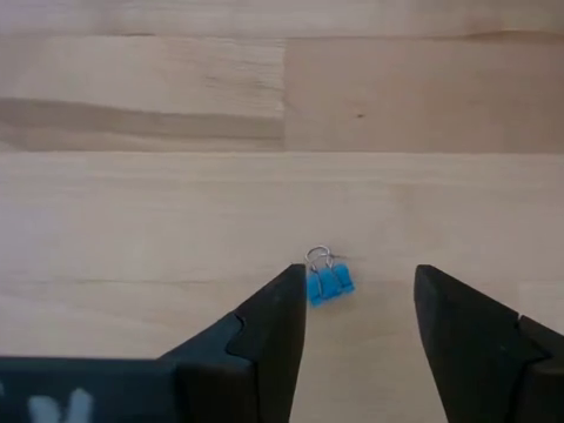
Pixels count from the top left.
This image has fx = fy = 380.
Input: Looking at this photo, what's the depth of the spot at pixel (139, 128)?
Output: 145 millimetres
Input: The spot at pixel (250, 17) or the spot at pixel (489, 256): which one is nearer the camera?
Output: the spot at pixel (489, 256)
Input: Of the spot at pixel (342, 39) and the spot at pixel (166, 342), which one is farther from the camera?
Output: the spot at pixel (342, 39)
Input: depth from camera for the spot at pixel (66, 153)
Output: 143 millimetres
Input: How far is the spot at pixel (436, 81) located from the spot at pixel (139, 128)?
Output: 117 millimetres
